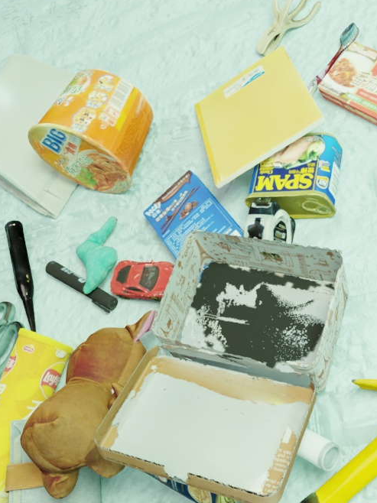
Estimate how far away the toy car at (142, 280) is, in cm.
86.4
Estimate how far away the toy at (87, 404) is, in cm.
76.6
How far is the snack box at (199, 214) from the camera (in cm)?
86.0
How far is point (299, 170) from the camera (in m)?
0.78
